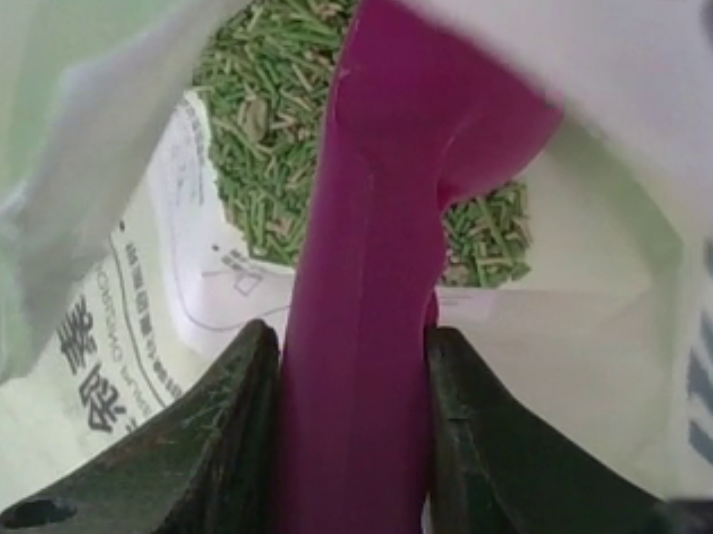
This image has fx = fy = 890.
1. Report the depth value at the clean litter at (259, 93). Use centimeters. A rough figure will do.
21 cm
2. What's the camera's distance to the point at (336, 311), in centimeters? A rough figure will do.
13 cm
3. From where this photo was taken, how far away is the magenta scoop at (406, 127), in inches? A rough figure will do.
6 in
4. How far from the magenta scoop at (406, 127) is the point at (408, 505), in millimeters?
65 mm
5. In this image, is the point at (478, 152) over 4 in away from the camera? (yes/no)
yes
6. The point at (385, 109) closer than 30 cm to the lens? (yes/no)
yes
